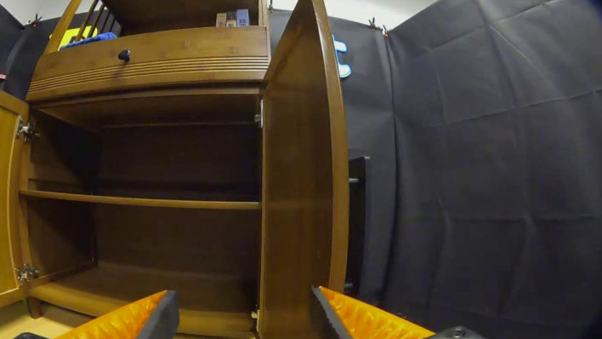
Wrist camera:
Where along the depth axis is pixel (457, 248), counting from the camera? 81.6 cm
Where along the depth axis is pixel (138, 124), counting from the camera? 66.9 cm
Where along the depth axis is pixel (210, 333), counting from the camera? 44.8 cm
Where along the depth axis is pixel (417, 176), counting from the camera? 106.8 cm
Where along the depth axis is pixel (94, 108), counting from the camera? 47.0 cm
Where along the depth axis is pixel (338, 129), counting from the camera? 18.0 cm
